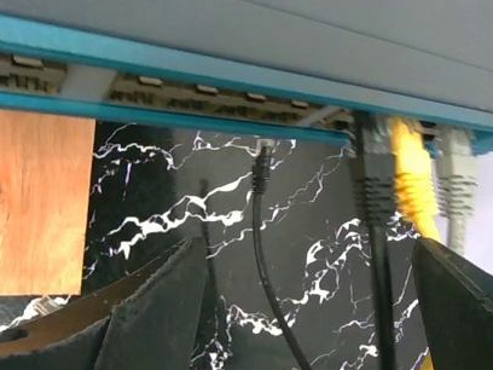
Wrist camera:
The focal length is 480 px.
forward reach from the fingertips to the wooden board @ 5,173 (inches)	5.7
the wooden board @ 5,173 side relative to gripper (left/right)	left
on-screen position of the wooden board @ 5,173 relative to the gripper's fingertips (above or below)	above
